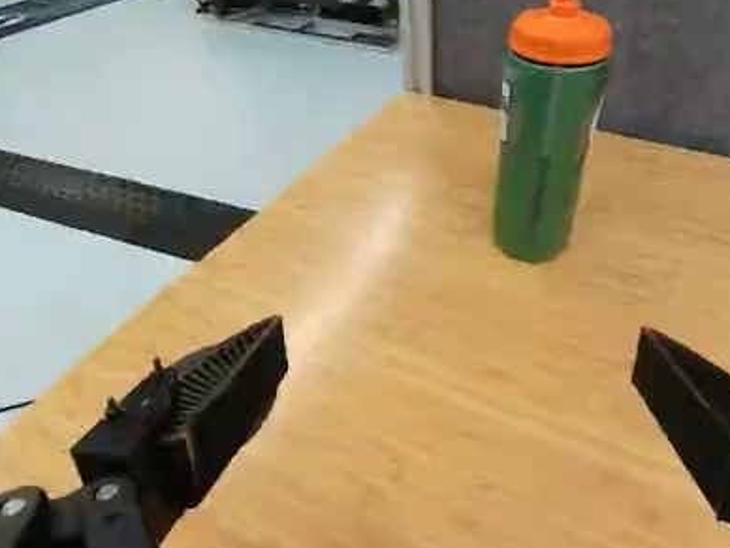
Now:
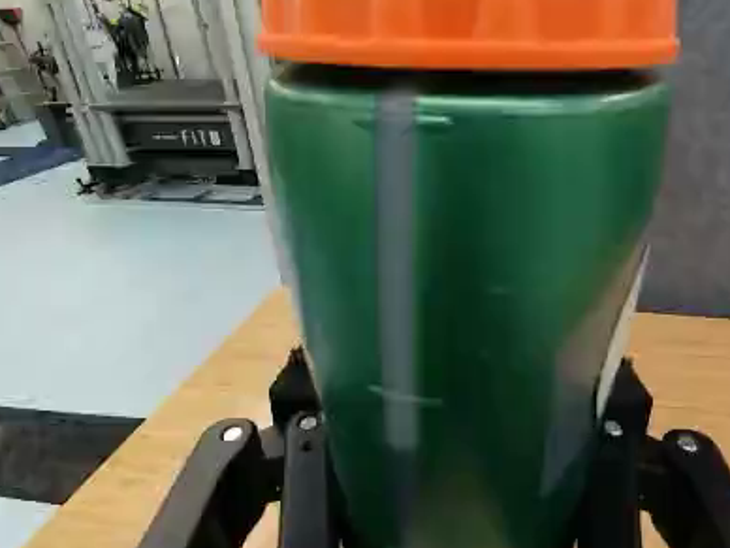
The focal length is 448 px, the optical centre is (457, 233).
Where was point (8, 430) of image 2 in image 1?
[160, 204]
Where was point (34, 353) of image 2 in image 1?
[173, 148]
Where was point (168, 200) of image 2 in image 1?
[276, 28]
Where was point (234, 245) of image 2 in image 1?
[335, 79]
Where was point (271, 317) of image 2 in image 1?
[398, 114]
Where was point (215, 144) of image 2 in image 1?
out of view
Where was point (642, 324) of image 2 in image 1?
out of view
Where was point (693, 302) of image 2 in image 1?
out of view
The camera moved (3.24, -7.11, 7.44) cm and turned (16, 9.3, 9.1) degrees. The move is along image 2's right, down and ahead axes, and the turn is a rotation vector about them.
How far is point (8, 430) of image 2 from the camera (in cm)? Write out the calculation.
In image 1: (160, 204)
Lens distortion: too large to triangulate
Estimated depth ~ 123.7 cm
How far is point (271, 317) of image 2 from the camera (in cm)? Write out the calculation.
In image 1: (398, 114)
Lens distortion: small
Corrected for the turn = (398, 114) rotated by (-16, -9.3, -9.1) degrees = (316, 256)
Shift in y = 256 - 317 = -61 px
Pixels from centre = 256 - 233 = 23 px
Depth = (focal length * move down - pixels from centre * move ahead) / shift = (448 * (-7.11) - 23 * 7.44) / (-61) = (-3185.28 - 171.12) / (-61) = -3356.4 / (-61) = 55.0 cm
